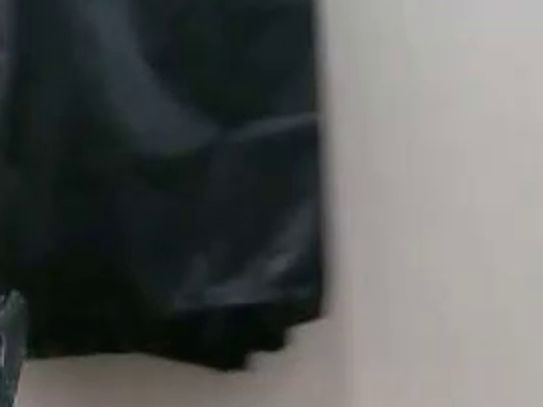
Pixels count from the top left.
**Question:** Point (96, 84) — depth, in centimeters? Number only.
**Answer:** 45.7

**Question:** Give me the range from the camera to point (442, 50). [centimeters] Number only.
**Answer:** 48.8

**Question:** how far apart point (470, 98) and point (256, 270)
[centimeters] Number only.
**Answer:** 18.1

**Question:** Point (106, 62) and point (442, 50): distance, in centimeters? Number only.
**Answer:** 23.8

